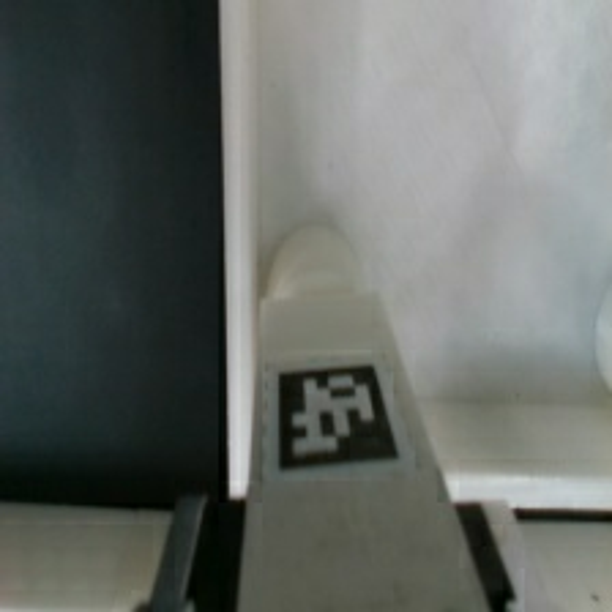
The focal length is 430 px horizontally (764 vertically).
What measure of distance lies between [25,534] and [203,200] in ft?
0.315

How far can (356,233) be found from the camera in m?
0.139

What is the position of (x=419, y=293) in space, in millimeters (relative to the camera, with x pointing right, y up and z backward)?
(37, 1, -145)

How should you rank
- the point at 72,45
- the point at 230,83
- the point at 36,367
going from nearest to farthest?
1. the point at 230,83
2. the point at 72,45
3. the point at 36,367

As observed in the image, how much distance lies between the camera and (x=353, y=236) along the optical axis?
13.9cm

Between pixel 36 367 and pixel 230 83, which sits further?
pixel 36 367

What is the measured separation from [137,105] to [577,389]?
0.158m

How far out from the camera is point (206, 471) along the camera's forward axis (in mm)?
159

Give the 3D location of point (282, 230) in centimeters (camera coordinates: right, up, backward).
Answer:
(-0.9, 1.3, -13.7)

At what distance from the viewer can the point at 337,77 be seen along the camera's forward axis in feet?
0.422

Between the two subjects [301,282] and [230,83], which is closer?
[230,83]

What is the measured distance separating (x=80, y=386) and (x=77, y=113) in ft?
0.174

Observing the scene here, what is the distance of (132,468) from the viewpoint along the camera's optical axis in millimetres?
157

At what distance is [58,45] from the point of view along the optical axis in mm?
126

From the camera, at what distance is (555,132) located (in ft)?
0.444

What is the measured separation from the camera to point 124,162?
134mm

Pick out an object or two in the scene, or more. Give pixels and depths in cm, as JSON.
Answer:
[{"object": "slab", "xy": [493, 219], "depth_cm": 14.0}, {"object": "black bench", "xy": [110, 244], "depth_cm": 13.9}]

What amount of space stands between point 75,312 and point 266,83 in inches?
3.04
